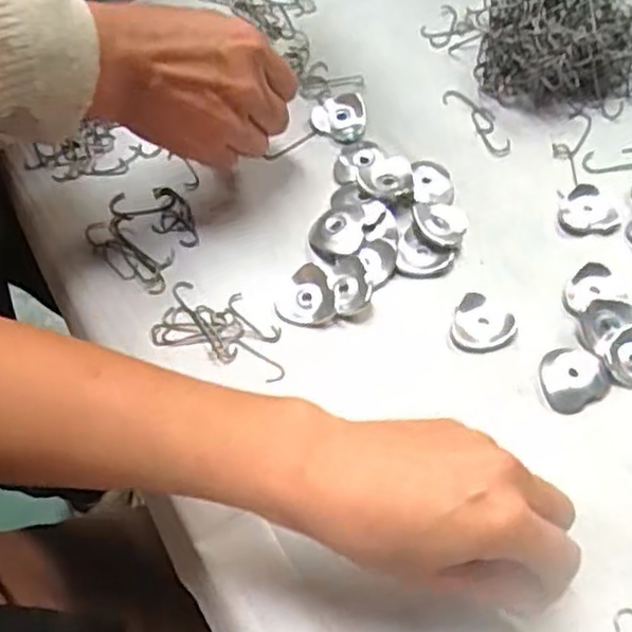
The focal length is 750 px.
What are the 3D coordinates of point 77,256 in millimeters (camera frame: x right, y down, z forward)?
(-143, -35, 452)

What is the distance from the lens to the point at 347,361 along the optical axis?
41.4 cm

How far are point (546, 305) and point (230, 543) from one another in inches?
8.59

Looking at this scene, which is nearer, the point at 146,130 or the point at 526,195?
the point at 146,130

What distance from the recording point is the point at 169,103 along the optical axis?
0.39 meters

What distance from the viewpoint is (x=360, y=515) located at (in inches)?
10.80

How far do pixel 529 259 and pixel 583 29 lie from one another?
166 mm

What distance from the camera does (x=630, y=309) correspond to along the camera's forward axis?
16.71 inches

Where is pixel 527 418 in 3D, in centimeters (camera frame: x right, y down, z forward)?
(11.2, 5.5, 40.0)

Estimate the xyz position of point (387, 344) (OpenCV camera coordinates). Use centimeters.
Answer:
(4.0, 1.7, 41.9)

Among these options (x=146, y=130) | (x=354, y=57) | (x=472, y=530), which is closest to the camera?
(x=472, y=530)

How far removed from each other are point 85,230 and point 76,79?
12.4 cm

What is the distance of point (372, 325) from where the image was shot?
427 mm

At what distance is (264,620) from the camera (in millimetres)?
344

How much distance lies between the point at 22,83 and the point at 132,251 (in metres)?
0.13

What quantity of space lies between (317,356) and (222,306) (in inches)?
2.48

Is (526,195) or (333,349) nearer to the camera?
(333,349)

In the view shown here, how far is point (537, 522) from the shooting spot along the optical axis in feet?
0.94

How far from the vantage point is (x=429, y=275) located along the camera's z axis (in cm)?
44.2

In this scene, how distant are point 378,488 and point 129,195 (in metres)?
0.28

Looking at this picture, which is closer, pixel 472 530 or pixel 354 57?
pixel 472 530

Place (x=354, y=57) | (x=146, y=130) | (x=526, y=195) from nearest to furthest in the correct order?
(x=146, y=130) → (x=526, y=195) → (x=354, y=57)

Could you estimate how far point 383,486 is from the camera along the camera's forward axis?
27.8 cm
